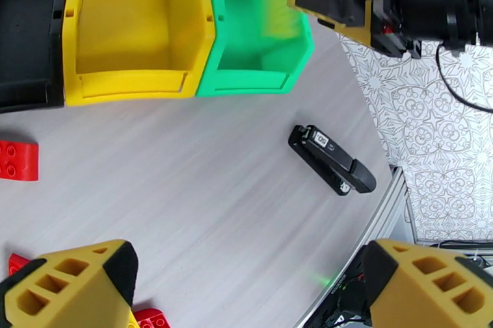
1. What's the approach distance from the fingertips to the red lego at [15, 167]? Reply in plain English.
Estimated 7.3cm.
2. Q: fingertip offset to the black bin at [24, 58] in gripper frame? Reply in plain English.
To get to the black bin: 19.9cm to the left, 6.2cm up and 13.2cm forward.
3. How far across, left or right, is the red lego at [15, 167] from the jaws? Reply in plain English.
About 18.8cm to the left, I think.
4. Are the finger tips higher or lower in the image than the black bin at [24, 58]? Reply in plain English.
The finger tips are lower in the image.
